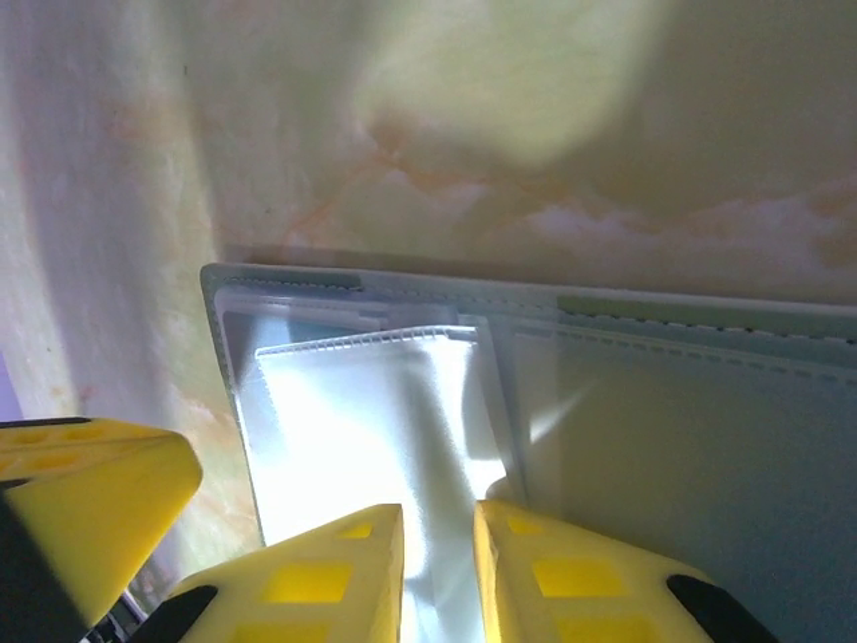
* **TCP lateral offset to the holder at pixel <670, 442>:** 1.2 inches to the right
